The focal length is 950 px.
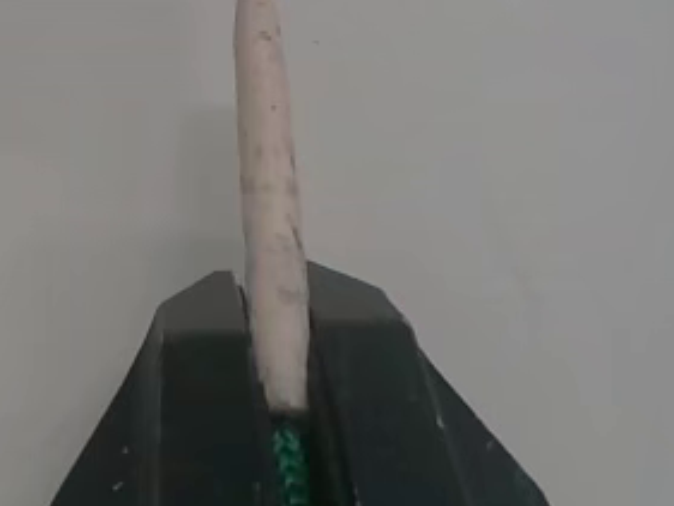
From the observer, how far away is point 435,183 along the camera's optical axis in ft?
0.387

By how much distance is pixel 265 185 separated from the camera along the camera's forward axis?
0.088 meters

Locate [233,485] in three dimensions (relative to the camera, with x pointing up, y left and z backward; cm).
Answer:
(-1.5, 0.7, -6.3)

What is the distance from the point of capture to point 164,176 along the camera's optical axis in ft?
0.367

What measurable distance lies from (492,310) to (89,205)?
0.155 ft

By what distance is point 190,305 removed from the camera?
0.081m

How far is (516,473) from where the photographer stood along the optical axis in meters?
0.071

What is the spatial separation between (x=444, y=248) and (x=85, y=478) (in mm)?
57

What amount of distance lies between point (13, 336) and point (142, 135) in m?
0.031

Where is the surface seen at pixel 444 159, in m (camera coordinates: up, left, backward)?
(0.012, -0.013, -0.120)

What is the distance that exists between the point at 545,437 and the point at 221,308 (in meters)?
0.040

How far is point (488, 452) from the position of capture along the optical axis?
0.072 metres

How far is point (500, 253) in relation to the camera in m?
0.114

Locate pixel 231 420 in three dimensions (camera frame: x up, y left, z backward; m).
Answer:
(-0.012, 0.008, -0.068)

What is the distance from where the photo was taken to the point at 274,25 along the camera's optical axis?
0.337ft

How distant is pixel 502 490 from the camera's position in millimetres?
69
